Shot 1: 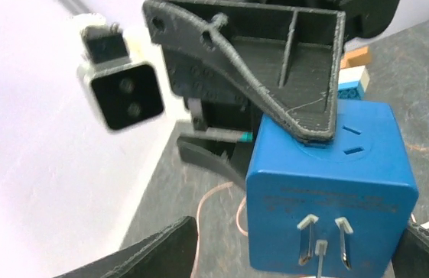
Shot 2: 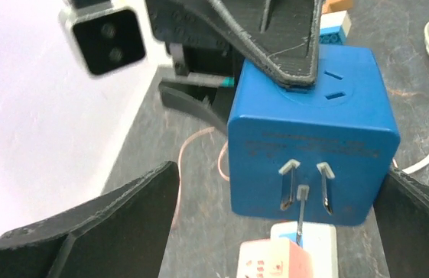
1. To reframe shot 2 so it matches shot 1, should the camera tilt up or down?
Up
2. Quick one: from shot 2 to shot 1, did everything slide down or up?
Down
